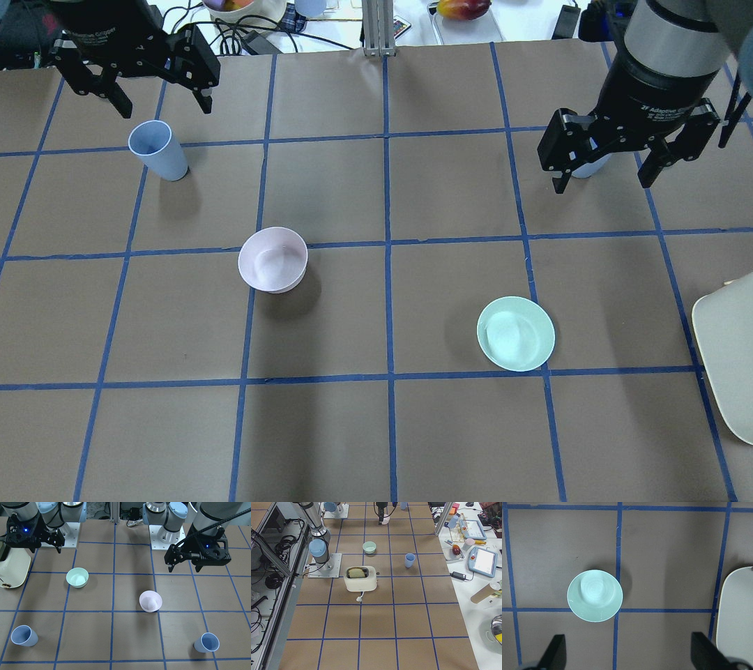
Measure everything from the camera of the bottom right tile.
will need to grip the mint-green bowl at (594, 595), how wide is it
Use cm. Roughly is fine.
12
